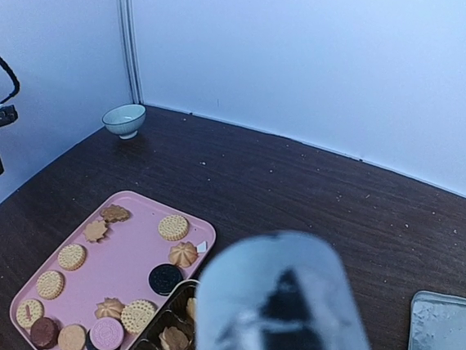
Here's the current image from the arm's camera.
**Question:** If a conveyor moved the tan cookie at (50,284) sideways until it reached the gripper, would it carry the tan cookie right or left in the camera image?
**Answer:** Right

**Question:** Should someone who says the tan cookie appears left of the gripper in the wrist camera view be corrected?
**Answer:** No

